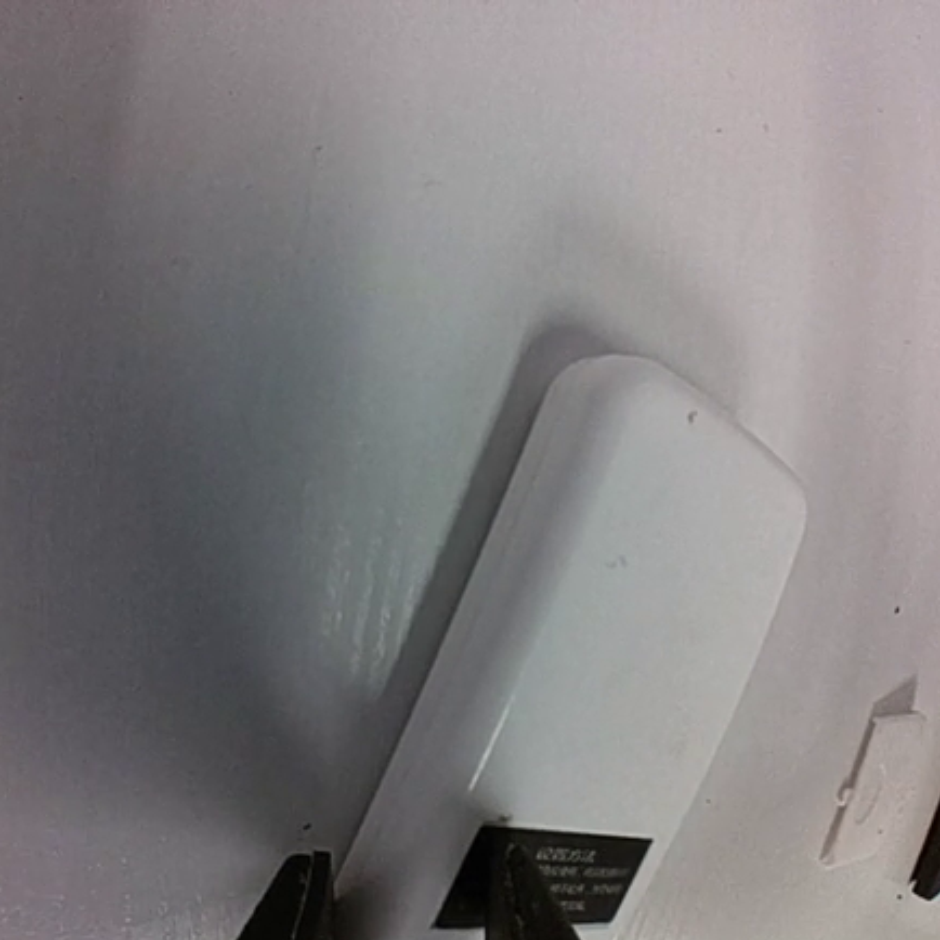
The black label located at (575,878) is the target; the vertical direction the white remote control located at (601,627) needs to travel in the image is down.
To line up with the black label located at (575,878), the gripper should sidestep right.
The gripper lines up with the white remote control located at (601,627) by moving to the right.
